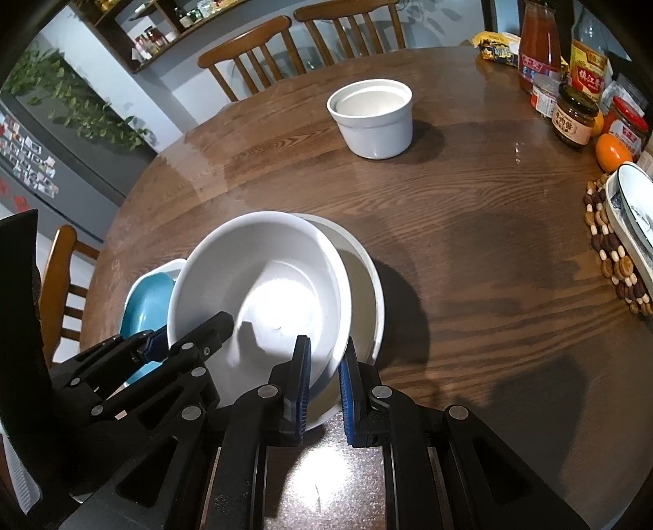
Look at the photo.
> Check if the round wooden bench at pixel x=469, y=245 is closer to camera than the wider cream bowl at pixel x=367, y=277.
No
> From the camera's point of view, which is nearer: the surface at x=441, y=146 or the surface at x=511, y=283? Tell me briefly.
The nearer one is the surface at x=511, y=283.
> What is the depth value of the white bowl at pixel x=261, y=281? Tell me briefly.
Roughly 6.7 inches from the viewpoint.
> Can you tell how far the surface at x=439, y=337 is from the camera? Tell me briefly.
6.1 inches, roughly.
